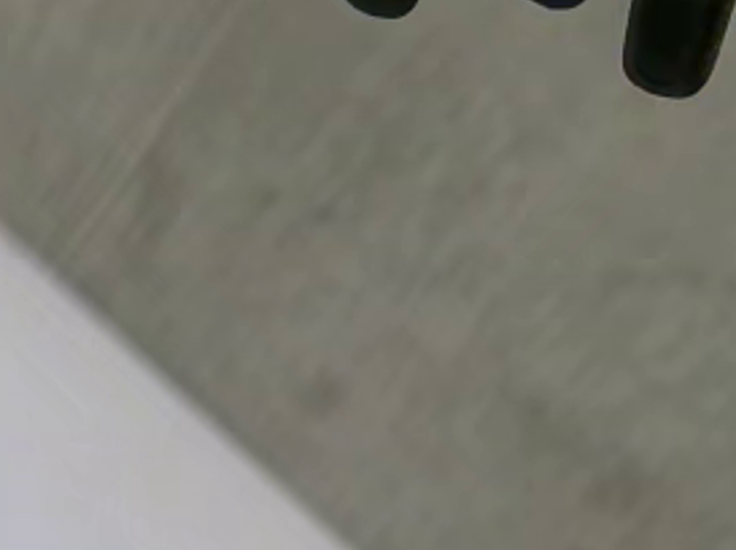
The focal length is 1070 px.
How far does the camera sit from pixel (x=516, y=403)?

About 26.9 inches

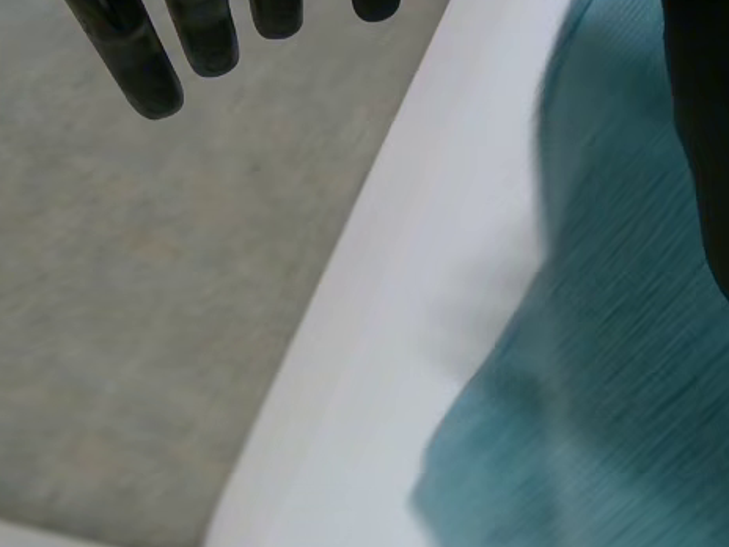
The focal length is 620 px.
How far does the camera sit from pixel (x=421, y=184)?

About 18.4 inches

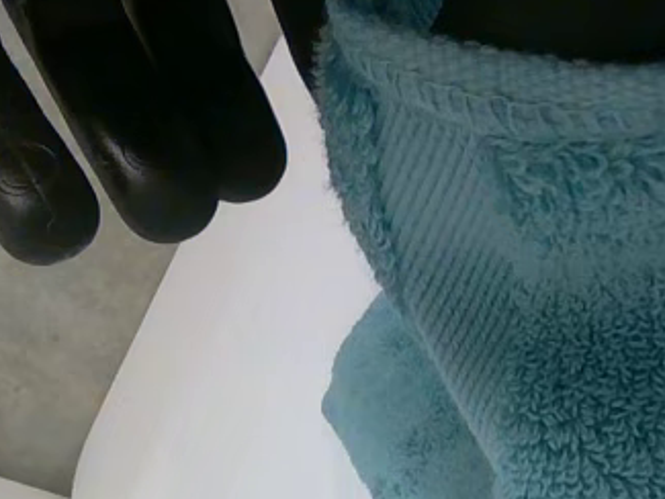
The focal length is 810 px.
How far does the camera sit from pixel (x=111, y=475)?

About 21.6 inches

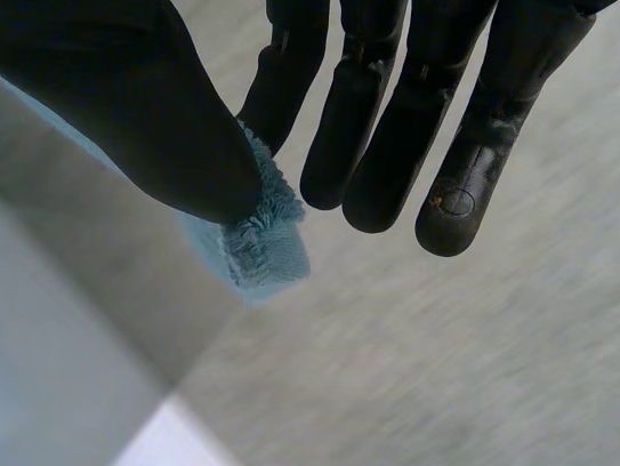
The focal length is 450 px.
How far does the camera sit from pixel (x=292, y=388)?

About 24.5 inches

